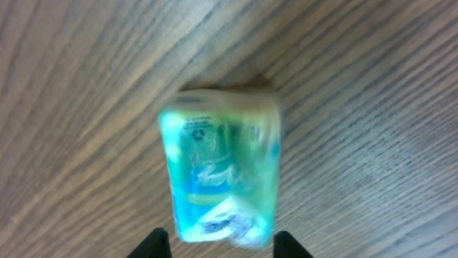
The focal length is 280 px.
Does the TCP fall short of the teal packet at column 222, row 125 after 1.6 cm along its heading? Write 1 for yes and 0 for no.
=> 1
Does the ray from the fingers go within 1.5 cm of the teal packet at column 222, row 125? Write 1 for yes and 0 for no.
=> 0
